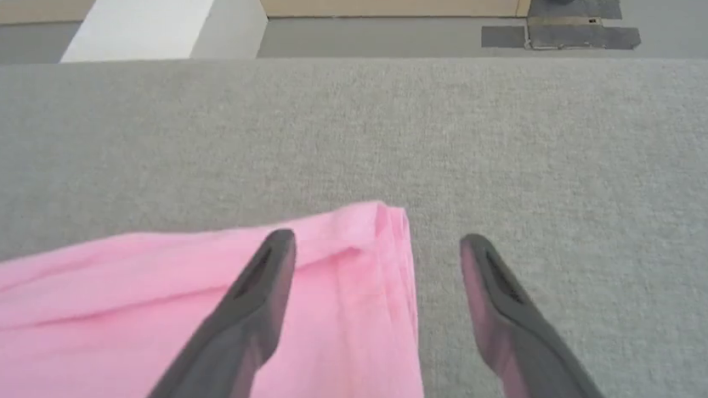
distance camera the spot at pixel (490, 114)
In centimeters, please. Answer in JSON. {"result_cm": 21.3}
Work out how far the garment near (31, 350) is from the camera's viewpoint. In centimeters, please. Answer in JSON. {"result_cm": 17.2}
distance camera the white box near (166, 8)
In centimeters, please. Answer in JSON. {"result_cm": 63.7}
what is distance of the spot at pixel (252, 30) to the camera
In centimeters, please. Answer in JSON. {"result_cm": 74.8}
What's the z-distance of the spot at pixel (5, 305) from the camera? In centimeters, please. Answer in JSON. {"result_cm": 17.9}
What depth would a depth sensor at the camera report for the spot at pixel (422, 339)? In centimeters, please. Answer in JSON. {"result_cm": 16.2}
